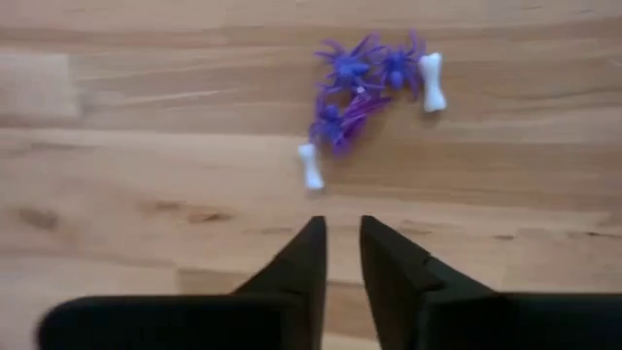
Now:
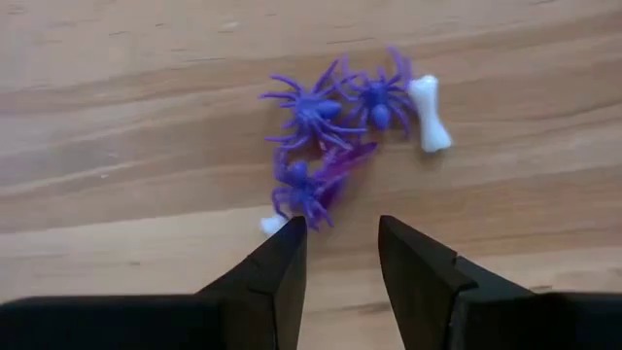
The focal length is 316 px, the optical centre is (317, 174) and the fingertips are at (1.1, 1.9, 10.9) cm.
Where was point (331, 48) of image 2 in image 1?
[370, 24]
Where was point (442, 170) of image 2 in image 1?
[438, 127]
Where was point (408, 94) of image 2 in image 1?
[419, 65]
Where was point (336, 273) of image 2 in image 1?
[348, 197]
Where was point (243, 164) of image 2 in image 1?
[292, 102]
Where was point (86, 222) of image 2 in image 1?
[176, 131]
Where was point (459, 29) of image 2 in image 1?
[463, 22]
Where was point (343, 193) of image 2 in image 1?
[361, 132]
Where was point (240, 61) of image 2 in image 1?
[302, 27]
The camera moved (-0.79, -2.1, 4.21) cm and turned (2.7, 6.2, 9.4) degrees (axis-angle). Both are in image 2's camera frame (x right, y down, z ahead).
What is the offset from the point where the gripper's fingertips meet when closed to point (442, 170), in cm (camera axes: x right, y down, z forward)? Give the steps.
Same point in image 1: (438, 127)
Lens distortion: small
Corrected for the turn = (438, 127) rotated by (-2.7, -6.2, -9.4) degrees = (392, 128)
Shift in x = 392 − 442 = -50 px
Pixels from centre = 392 − 317 = 75 px
Depth = (focal length × move right − pixels from centre × move ahead) ÷ shift = (316 × (-0.79) − 75 × 4.21) ÷ (-50) = (-249.64 − 315.75) ÷ (-50) = -565.39 ÷ (-50) = 11.3 cm
Right of the camera = (x − centre x) × depth ÷ focal length = (442 − 317) × 11.3 ÷ 316 = 4.5 cm
Down from the camera = (y − centre y) × depth ÷ focal length = (170 − 174) × 11.3 ÷ 316 = -0.1 cm
Offset = (right, down, depth) − fingertips = (4.5, -0.1, 11.3) − (1.1, 1.9, 10.9) = (3.4, -2.0, 0.4) cm
Would closing now pinch that exact spot? maybe
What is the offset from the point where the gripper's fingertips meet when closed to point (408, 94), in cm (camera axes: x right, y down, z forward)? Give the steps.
Same point in image 1: (419, 65)
Lens distortion: small
Corrected for the turn = (419, 65) rotated by (-2.7, -6.2, -9.4) degrees = (364, 72)
Shift in x = 364 − 408 = -44 px
Pixels from centre = 364 − 317 = 47 px
Depth = (focal length × move right − pixels from centre × move ahead) ÷ shift = (316 × (-0.79) − 47 × 4.21) ÷ (-44) = (-249.64 − 197.87) ÷ (-44) = -447.51 ÷ (-44) = 10.2 cm
Right of the camera = (x − centre x) × depth ÷ focal length = (408 − 317) × 10.2 ÷ 316 = 2.9 cm
Down from the camera = (y − centre y) × depth ÷ focal length = (94 − 174) × 10.2 ÷ 316 = -2.6 cm
Offset = (right, down, depth) − fingertips = (2.9, -2.6, 10.2) − (1.1, 1.9, 10.9) = (1.8, -4.5, -0.7) cm
Would closing now pinch that exact spot? no
